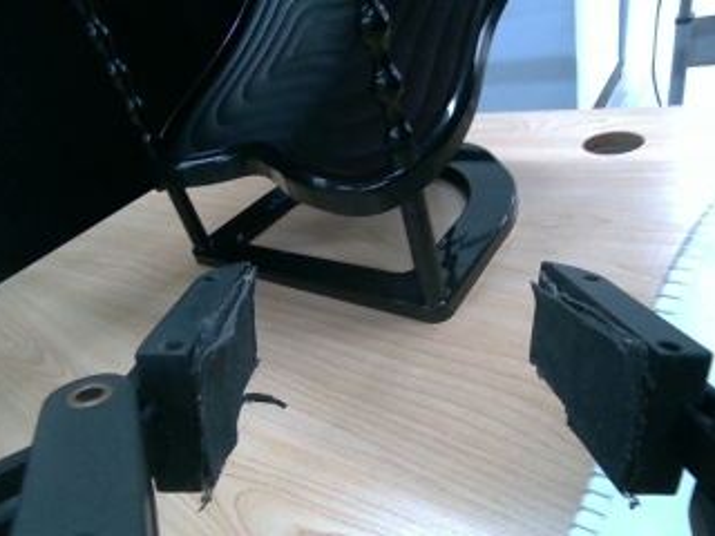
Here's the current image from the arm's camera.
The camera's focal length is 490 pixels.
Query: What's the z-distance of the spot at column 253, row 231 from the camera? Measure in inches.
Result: 18.4
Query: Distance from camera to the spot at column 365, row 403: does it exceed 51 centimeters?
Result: No
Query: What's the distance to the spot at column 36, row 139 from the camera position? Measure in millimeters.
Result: 613
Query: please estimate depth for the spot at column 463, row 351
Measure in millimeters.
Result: 286
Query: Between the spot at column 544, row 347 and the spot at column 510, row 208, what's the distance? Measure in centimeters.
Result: 29.2
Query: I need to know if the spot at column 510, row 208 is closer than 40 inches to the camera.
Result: Yes
